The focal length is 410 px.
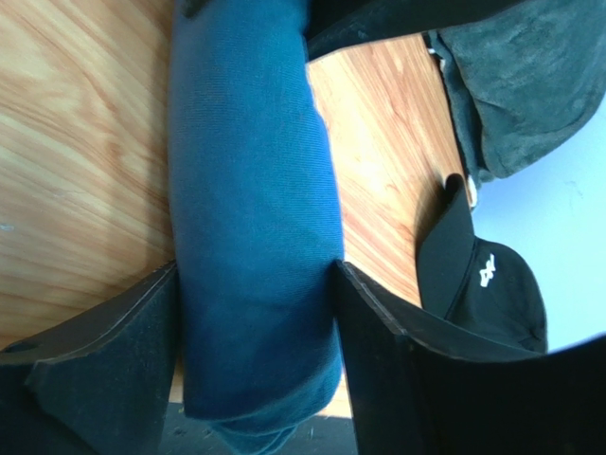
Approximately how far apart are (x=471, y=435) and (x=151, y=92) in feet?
0.444

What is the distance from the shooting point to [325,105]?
0.827ft

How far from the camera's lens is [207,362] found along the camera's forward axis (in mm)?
127

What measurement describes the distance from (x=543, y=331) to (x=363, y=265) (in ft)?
1.012

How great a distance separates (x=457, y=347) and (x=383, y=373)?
19 mm

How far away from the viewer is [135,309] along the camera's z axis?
0.313 feet

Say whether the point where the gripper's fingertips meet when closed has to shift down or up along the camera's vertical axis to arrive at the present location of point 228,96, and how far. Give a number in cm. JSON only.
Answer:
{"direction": "up", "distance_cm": 5.7}

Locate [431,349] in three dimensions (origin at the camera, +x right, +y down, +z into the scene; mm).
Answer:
(21, 21, 71)

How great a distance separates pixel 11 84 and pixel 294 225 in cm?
8.8

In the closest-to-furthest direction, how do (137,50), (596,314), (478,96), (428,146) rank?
(137,50), (428,146), (478,96), (596,314)

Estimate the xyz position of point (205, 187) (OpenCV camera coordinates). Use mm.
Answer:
(-30, -13, 125)

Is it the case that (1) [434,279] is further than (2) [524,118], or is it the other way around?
(2) [524,118]

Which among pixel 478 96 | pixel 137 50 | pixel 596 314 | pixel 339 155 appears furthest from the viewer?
pixel 596 314

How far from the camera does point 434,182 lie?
0.473 m

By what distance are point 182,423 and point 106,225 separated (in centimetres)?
8.7

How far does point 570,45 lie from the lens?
1.560 ft

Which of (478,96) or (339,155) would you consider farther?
(478,96)

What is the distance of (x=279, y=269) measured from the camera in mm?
128

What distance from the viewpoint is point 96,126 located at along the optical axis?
0.397ft

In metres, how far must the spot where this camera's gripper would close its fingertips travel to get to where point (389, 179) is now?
0.226

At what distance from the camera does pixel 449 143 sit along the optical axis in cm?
53.4

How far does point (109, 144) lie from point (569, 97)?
57.1 cm

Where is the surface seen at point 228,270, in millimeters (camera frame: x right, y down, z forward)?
(-23, 13, 126)

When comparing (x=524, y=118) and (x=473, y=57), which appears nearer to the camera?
(x=473, y=57)

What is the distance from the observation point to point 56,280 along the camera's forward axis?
110 mm

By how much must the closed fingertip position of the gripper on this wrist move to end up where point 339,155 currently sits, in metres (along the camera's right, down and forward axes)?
(0.040, -0.063, 0.121)

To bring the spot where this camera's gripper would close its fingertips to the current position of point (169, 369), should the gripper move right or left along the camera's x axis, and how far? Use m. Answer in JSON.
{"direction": "left", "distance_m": 0.023}
